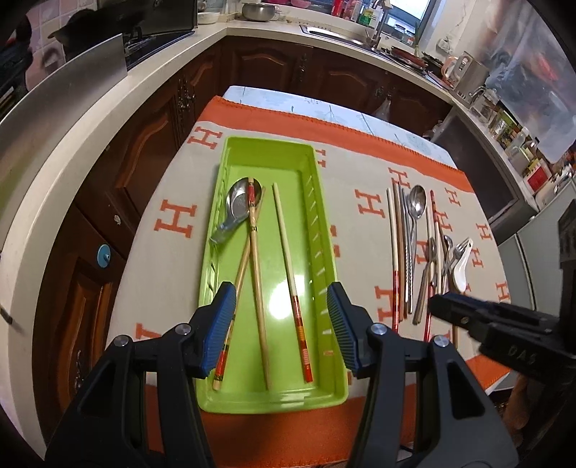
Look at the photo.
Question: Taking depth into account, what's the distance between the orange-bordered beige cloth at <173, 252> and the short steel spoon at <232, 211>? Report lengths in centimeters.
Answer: around 8.2 cm

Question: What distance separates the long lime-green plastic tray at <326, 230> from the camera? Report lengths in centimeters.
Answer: around 22.0 cm

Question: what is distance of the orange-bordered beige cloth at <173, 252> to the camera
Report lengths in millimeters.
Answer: around 218 mm

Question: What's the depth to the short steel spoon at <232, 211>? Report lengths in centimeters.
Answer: around 24.7 cm

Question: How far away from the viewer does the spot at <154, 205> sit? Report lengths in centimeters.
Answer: around 23.9 cm

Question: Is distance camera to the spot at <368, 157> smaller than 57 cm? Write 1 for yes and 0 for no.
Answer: 1

